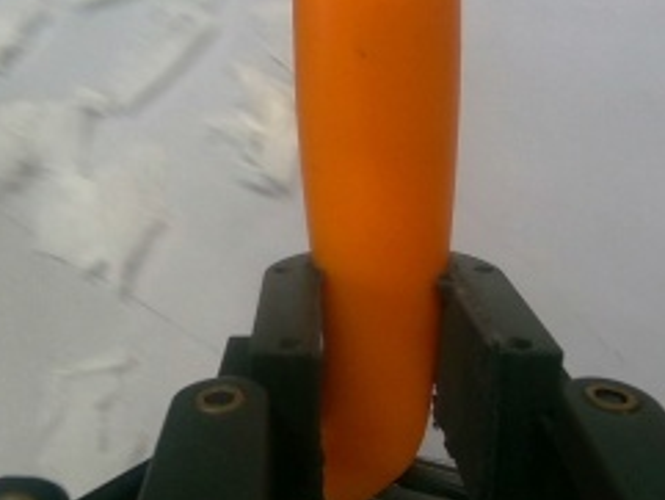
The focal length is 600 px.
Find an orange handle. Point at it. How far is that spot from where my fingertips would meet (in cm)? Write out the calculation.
Where the fingertips would meet: at (372, 305), depth ≈ 11.2 cm
Orange handle: at (376, 9), depth ≈ 7.9 cm
Forward = object depth - fingertip depth = 7.9 - 11.2 = -3.3 cm
Right of the fingertips ≈ -0.2 cm
Down from the fingertips ≈ -4.1 cm
Total distance = √(forward² + right² + down²) = √((-3.3)² + (-0.2)² + (-4.1)²) = 5.3 cm
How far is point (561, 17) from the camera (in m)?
0.207
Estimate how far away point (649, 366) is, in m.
0.157
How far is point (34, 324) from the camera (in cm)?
24.3
